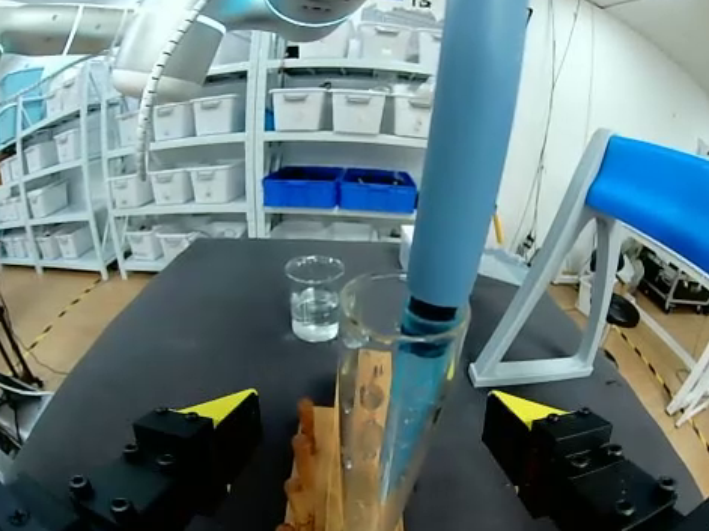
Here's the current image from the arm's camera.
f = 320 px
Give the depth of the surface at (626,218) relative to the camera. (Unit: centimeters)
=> Estimated at 16.2 cm.
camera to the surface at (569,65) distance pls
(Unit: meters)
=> About 1.745 m.
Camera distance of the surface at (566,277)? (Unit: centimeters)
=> It's 225.9 cm away.
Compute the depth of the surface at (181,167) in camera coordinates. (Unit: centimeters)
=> 210.0 cm from the camera.
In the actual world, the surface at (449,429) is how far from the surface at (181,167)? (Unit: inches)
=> roughly 98.5 in
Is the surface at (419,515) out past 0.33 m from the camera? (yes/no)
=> no
